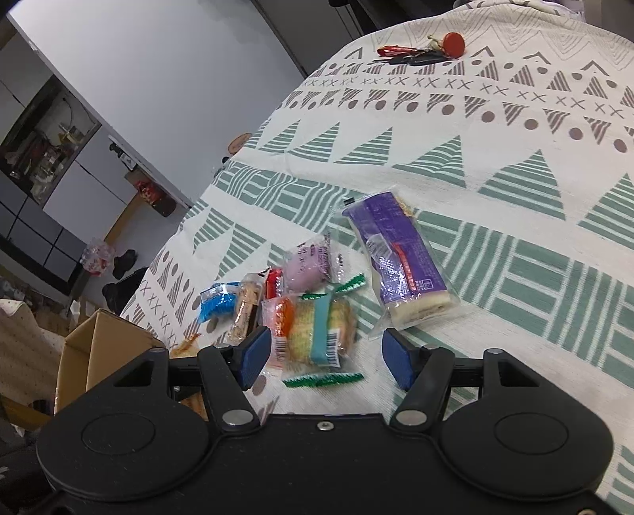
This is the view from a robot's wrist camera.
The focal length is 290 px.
Q1. What's the range from the camera to the red tag near (453,45)? Report lengths in inches.
A1. 12.1 inches, roughly.

Q2. Quick check: how far is the red tag near (453,45) from the long purple-wrapped roll near (396,258)? Report lengths in inches.
A2. ~14.0 inches

Q3. depth check: the spot at (309,322) vs the spot at (233,98), which is farther
A3. It's the spot at (233,98).

Q4. Tell me if the long purple-wrapped roll near (396,258) is nearer to the camera than 4 inches.
A4. No.

Q5. distance from camera to the spot at (200,68)? Report lengths in inches.
A5. Approximately 40.9 inches.

